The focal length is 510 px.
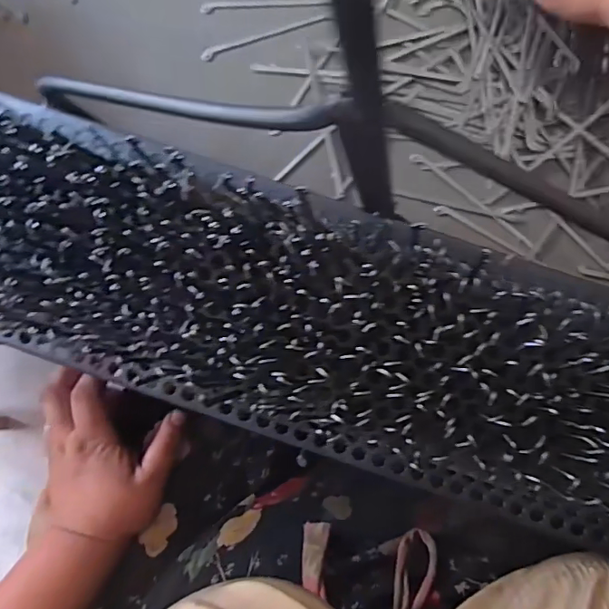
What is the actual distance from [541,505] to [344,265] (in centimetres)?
17.9

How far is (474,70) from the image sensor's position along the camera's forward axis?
34.4 cm

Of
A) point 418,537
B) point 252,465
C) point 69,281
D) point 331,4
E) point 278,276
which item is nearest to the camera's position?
point 278,276

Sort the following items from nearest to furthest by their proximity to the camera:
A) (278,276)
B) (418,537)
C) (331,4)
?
(278,276) < (418,537) < (331,4)

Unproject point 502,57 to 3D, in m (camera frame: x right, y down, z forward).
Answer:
(0.137, -0.165, 0.339)

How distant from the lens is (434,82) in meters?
0.353

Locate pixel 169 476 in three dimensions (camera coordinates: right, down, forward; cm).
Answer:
(-10.1, 13.7, 40.9)

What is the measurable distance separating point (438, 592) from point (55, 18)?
0.481m

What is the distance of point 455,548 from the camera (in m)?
0.327

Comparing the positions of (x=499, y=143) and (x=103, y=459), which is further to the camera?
(x=103, y=459)

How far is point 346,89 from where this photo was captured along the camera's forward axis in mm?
373

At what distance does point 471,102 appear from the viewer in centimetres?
34.6

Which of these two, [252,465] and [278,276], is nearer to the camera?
[278,276]

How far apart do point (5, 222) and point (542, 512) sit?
1.086 feet

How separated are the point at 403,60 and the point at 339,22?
5.3 cm

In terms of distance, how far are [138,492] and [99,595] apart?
0.095m

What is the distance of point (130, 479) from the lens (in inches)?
15.57

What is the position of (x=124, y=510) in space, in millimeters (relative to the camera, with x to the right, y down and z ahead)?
(-130, 157, 395)

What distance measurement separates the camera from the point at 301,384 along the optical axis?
0.839 feet

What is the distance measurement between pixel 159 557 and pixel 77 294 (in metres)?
0.245

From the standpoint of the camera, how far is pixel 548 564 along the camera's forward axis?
28.3 cm

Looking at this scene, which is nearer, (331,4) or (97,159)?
(97,159)

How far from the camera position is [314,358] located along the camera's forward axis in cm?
25.4
